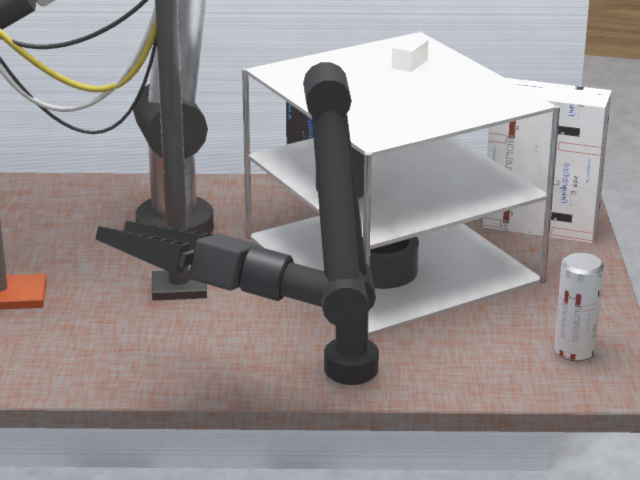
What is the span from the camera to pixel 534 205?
2248mm

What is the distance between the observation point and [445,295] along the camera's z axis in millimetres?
2102

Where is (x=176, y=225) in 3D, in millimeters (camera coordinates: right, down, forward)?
(-193, -20, 2064)

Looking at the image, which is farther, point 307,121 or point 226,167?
point 226,167

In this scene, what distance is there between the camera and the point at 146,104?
7.138 feet

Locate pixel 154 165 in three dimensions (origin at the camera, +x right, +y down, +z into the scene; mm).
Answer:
(-238, -107, 2204)

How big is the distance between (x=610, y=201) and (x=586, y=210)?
1905 millimetres

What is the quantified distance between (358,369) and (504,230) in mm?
476

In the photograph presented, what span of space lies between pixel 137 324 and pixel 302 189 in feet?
0.95

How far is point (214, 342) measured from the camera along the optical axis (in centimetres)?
200.4

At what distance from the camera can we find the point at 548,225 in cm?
210.0

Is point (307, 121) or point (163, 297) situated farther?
point (307, 121)

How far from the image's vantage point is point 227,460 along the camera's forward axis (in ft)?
9.95

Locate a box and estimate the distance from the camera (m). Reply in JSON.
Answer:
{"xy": [572, 165], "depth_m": 2.201}

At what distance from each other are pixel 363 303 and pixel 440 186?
1.355 ft

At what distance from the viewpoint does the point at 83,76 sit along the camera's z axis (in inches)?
104.47

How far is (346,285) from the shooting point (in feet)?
5.68

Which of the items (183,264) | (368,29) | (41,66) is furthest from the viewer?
(368,29)
